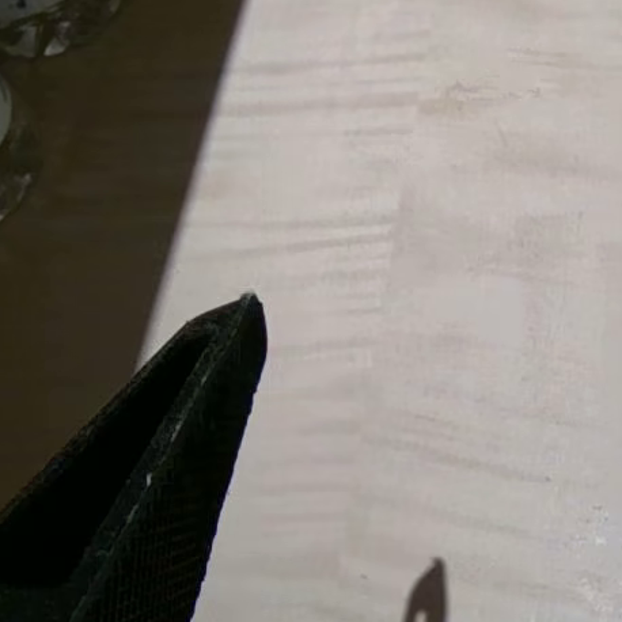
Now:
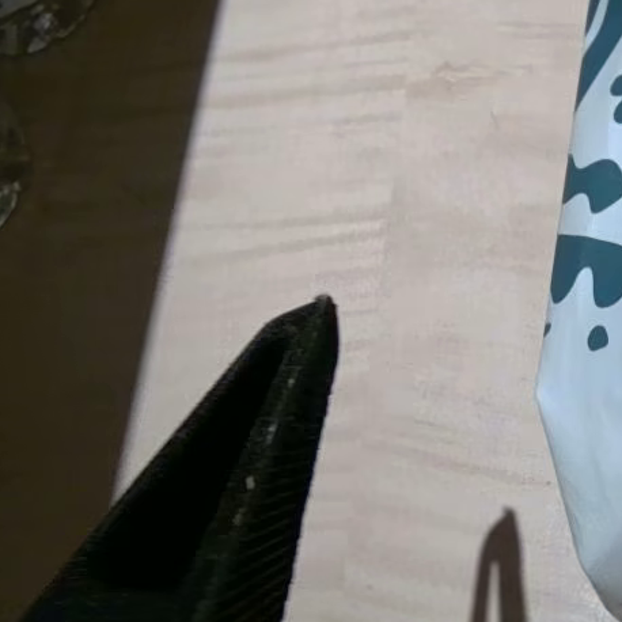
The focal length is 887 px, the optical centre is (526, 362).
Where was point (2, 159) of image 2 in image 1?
[13, 153]
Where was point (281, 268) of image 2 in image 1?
[288, 266]
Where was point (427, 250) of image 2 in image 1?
[433, 255]
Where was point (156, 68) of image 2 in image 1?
[172, 76]
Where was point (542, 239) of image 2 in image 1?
[546, 249]
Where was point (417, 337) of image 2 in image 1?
[421, 336]
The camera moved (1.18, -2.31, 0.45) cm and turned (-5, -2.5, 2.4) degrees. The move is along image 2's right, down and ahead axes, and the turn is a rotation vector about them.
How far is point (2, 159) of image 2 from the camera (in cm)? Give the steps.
In image 1: (13, 153)
Lens distortion: too large to triangulate
Estimated depth ≈ 29.8 cm
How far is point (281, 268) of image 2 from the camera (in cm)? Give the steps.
In image 1: (288, 266)
Lens distortion: small
With the camera's turn undone = (288, 266) rotated by (5, 2.5, -2.4) degrees = (321, 198)
Disparity in y = 198 - 268 = -70 px
Pixels from centre = 198 - 362 = -164 px
Depth = (focal length * move down - pixels from centre * move ahead) / disparity = (887 * (-2.31) - (-164) * 0.45) / (-70) = (-2048.97 - (-73.8)) / (-70) = -1975.17 / (-70) = 28.2 cm
